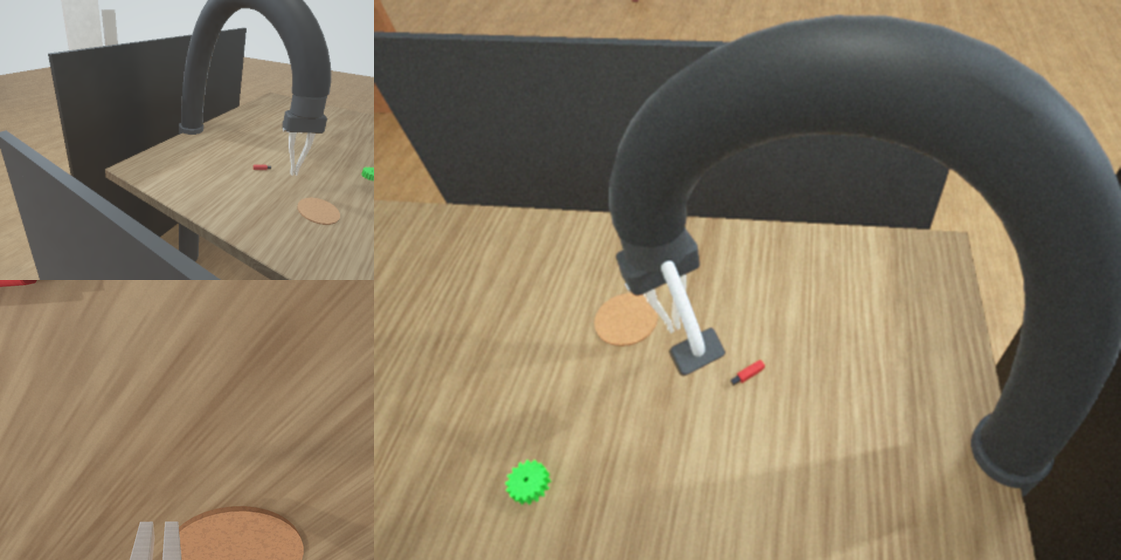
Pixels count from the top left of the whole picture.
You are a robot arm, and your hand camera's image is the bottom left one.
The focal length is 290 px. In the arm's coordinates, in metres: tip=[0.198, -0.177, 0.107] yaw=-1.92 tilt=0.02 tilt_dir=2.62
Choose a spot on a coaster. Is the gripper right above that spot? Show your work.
Coaster: at (239, 536)
Spot straight below the gripper: (166, 459)
Gap right in the picture ≈ 0.044 m
Gap up in the picture ≈ -0.057 m
Picture right, in the arm's axes = (cos(yaw), sin(yaw)) = (cos(-1.92), sin(-1.92)) = (-0.342, -0.940)
Picture up, in the arm's axes = (-sin(yaw), cos(yaw)) = (0.940, -0.342)
Move = gap right × picture right + gap up × picture up = 0.044 × (-0.342, -0.940) + (-0.057) × (0.940, -0.342) = (-0.069, -0.022) m
Goal = tip + move = (0.198, -0.177) + (-0.069, -0.022) = (0.129, -0.199) m
Distance to move = √((-0.069)² + (-0.022)²) = 0.072 m
Lined up (within 0.02 m)? 0.072 ≥ 0.02, so no
